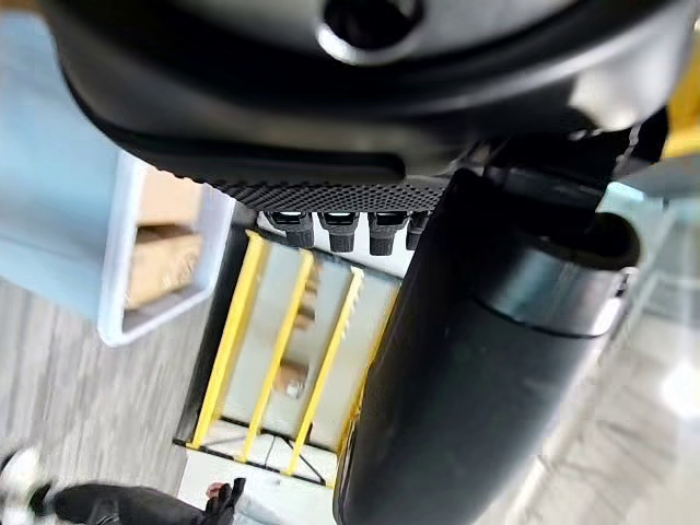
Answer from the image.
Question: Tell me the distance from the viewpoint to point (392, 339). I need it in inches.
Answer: 3.2 in

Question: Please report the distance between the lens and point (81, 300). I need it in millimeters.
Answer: 574 mm

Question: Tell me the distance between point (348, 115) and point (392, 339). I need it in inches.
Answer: 2.1 in

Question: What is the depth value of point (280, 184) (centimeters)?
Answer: 6.2 cm

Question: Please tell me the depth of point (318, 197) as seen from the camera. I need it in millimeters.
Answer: 83 mm

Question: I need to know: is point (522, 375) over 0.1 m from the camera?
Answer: no

